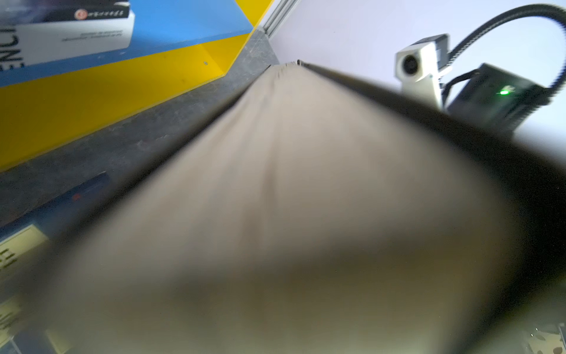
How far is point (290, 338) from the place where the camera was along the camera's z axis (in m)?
0.08

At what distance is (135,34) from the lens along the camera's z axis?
231 mm

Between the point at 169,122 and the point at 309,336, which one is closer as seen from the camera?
the point at 309,336

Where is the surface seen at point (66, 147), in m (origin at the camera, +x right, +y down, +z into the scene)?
(-0.294, -0.034, 0.265)

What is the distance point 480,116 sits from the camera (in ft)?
0.78

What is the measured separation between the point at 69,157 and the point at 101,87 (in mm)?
113

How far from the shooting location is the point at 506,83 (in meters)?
0.22

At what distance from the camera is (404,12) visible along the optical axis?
0.56 metres

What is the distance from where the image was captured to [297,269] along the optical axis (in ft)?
0.43

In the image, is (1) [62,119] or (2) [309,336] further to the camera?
(1) [62,119]

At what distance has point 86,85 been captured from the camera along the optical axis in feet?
0.96

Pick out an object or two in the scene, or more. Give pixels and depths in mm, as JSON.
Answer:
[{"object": "white book", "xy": [70, 43], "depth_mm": 169}]

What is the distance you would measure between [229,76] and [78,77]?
301mm

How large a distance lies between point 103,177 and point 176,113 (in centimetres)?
17.7

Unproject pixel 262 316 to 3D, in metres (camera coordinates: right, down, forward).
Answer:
(-0.014, 0.078, 0.118)

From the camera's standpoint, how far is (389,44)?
606 mm

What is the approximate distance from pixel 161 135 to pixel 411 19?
0.70m

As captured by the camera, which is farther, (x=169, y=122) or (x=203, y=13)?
(x=169, y=122)
